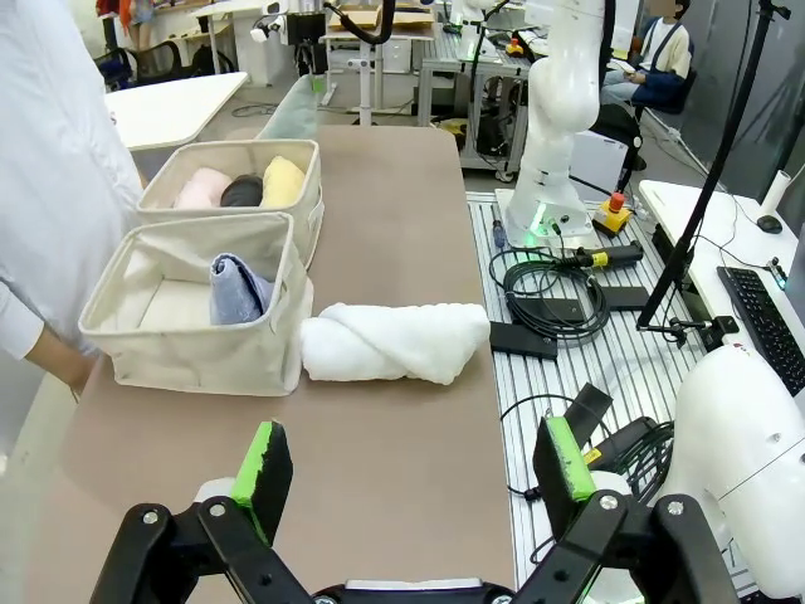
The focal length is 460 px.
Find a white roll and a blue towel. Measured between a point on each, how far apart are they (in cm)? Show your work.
White roll: at (777, 189), depth: about 101.9 cm
Blue towel: at (242, 292), depth: about 47.3 cm
Offset in the image plane: about 137.2 cm
Depth offset = 101.9 - 47.3 = 54.6 cm
Distance = sqrt(offset in the image plane^2 + depth offset^2) = sqrt(137.2^2 + 54.6^2) = 147.7 cm
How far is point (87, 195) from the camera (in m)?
0.643
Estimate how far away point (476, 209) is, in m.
1.131
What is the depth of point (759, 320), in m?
0.775
